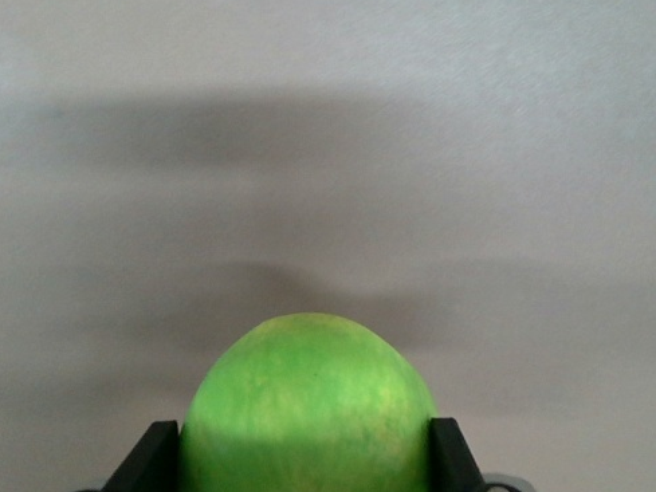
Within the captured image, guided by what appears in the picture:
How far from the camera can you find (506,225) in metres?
0.231

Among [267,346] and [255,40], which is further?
[255,40]

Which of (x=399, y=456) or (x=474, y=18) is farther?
(x=474, y=18)

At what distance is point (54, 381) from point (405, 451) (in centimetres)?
20.8

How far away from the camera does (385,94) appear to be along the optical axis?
8.58 inches

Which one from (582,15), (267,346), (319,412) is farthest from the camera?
(582,15)

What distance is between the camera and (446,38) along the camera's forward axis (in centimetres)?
21.0

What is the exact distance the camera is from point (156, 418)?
270 millimetres

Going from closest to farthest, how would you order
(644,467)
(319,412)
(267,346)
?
1. (319,412)
2. (267,346)
3. (644,467)

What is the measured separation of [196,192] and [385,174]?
0.279 feet

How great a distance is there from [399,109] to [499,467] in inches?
7.43

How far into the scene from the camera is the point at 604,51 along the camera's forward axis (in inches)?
8.19

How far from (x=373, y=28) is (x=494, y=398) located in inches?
7.17

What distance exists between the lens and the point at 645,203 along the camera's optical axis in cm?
22.4

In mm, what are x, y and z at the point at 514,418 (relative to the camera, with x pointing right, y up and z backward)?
(94, -87, -258)

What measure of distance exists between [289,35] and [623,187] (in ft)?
0.516

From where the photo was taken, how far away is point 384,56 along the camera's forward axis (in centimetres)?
21.4

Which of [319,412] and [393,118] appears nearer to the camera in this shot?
[319,412]

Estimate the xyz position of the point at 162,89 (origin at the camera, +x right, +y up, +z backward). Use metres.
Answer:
(-0.071, 0.067, -0.223)

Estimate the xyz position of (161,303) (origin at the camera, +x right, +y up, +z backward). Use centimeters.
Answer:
(-8.0, -2.8, -25.1)

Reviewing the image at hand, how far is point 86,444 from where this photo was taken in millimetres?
277

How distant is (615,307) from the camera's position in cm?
23.8

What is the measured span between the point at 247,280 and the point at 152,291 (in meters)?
0.047
